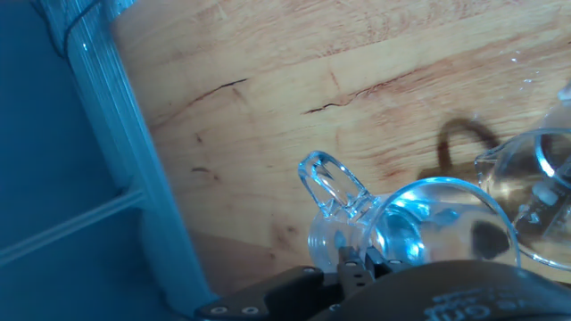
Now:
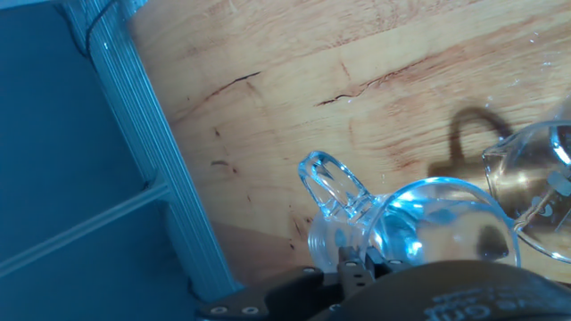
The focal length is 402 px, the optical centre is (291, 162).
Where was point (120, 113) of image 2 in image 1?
[96, 117]
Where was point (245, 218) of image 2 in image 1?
[225, 226]
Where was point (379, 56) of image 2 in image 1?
[369, 67]
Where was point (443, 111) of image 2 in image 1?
[431, 122]
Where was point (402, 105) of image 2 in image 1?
[390, 115]
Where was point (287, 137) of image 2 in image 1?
[272, 145]
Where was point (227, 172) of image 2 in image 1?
[207, 179]
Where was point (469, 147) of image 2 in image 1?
[455, 158]
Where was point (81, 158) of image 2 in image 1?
[53, 161]
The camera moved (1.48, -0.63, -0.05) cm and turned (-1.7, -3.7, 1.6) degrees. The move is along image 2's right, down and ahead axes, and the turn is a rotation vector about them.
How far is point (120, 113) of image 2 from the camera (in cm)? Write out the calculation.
In image 1: (96, 117)
Lens distortion: small
Without the rotation = (96, 117) rotated by (1.7, 3.7, -1.6) degrees = (125, 111)
Parallax in x = 125 - 120 = 5 px, too small to triangulate
Depth by eye ~ 104.8 cm
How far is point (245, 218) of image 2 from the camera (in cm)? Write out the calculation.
In image 1: (225, 226)
Lens distortion: small
Without the rotation = (225, 226) rotated by (1.7, 3.7, -1.6) degrees = (253, 215)
Parallax in x = 253 - 245 = 8 px, too small to triangulate
Depth by eye ~ 76.4 cm
